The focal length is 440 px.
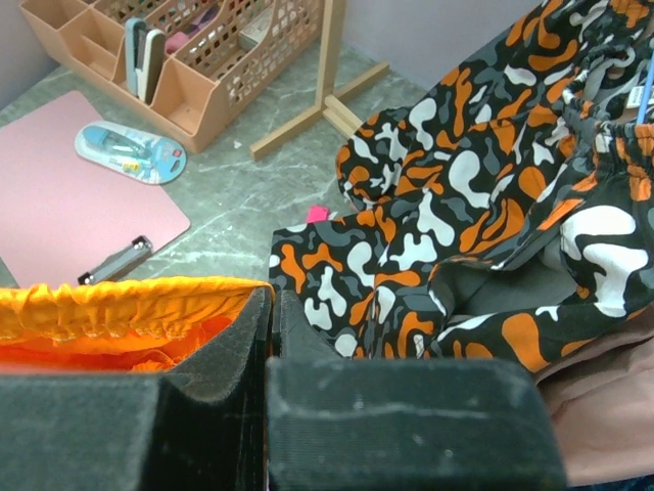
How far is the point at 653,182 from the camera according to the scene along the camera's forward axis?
206mm

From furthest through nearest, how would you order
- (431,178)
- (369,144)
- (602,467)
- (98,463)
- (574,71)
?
(369,144)
(431,178)
(574,71)
(602,467)
(98,463)

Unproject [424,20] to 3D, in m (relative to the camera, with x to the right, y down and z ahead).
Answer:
(0.138, -0.320, 0.639)

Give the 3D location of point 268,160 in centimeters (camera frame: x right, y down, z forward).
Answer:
(-8.6, -12.4, 64.0)

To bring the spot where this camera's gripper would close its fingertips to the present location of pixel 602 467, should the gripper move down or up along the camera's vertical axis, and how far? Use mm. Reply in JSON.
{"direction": "down", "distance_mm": 91}

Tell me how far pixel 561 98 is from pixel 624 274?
0.615 feet

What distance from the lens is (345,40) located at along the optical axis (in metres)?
0.749

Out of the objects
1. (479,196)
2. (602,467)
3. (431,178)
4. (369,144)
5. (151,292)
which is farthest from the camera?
(369,144)

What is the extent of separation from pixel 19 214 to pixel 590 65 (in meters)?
0.655

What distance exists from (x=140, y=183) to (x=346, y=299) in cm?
32.7

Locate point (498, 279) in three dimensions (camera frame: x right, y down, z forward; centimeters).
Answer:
(10.6, 2.1, 28.4)

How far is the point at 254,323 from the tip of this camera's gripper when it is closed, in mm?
44

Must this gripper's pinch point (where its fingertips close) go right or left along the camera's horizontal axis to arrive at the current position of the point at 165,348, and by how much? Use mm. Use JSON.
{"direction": "left", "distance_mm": 47}

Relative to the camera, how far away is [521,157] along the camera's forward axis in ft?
1.302

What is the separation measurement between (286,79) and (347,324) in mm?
407

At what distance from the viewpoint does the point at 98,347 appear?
0.164m

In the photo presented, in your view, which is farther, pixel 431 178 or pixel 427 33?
pixel 427 33

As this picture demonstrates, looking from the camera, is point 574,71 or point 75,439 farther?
point 574,71

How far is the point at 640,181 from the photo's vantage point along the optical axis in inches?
8.37

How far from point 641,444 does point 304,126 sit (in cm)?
55.0

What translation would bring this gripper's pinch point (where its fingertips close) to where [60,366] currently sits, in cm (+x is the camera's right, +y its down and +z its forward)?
(-9.0, 3.1, 2.1)

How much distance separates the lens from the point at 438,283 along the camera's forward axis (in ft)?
0.975

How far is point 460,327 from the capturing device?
28.6 cm

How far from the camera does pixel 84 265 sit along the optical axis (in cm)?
54.7

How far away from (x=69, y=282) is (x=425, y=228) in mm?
435

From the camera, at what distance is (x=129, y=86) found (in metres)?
0.611

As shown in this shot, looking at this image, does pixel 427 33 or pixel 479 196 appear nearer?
pixel 479 196
